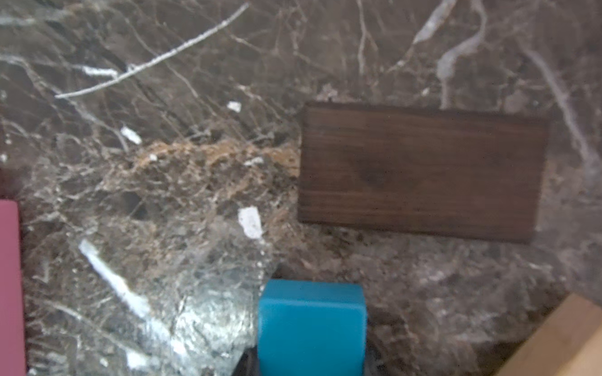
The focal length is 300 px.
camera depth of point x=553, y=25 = 81 millimetres
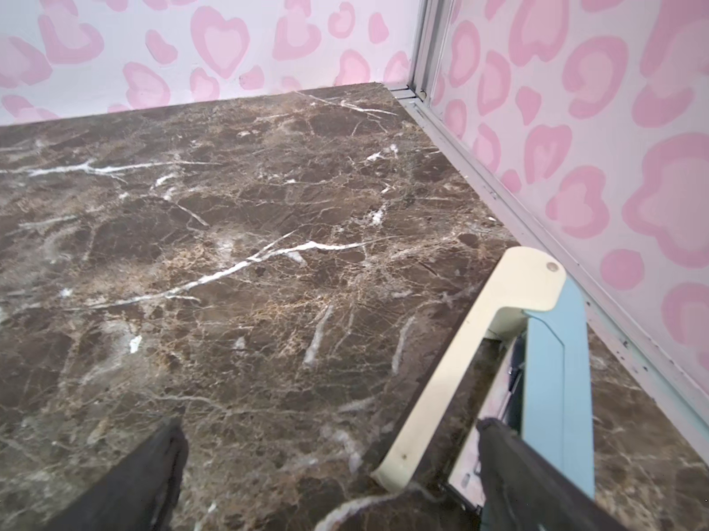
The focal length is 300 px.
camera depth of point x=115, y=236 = 236 millimetres
